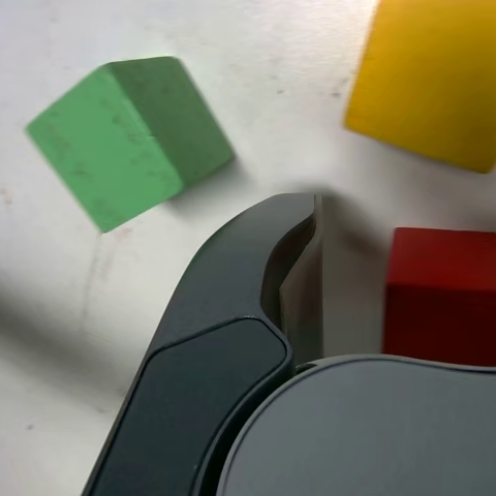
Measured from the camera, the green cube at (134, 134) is 114 mm away.
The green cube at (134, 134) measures 52 mm across.
